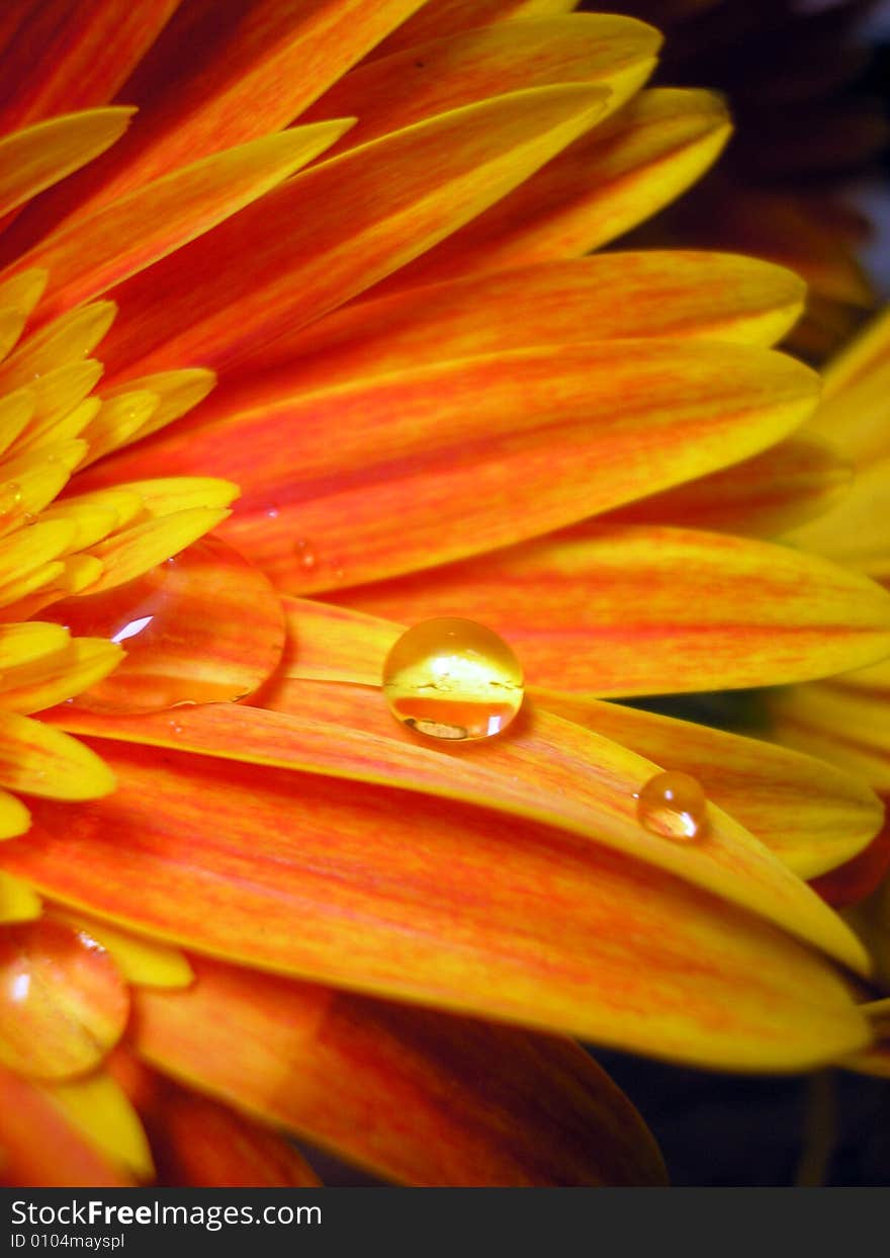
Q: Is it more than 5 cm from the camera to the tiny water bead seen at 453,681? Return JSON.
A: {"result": true}
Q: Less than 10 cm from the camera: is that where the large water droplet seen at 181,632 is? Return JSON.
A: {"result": true}
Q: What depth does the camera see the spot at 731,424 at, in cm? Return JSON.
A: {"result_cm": 7.3}
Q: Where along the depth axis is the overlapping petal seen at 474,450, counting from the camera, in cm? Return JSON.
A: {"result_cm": 7.4}
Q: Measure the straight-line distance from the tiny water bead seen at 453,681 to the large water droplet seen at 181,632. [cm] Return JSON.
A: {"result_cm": 1.1}
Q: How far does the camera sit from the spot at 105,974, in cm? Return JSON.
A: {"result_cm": 6.3}
